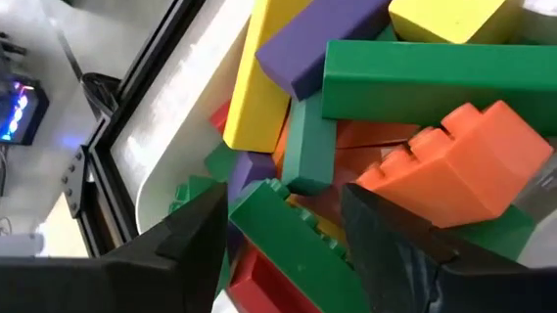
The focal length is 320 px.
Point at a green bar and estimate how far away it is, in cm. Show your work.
Position in the image: (309, 150)
Endpoints: (305, 195), (315, 94)
Size in pixels = sqrt((315 - 305)^2 + (195 - 94)^2) = 101 px
Physical size: about 4.1 cm
Depth = focal length * physical size / size in pixels = 320 * 4.1 / 101 = 13.0 cm
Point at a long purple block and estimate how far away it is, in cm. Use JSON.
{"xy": [347, 15], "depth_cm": 12.1}
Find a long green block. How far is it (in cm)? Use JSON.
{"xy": [394, 81], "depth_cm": 9.8}
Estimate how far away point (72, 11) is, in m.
2.450
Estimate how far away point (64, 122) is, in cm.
232.7
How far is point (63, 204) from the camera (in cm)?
42.0
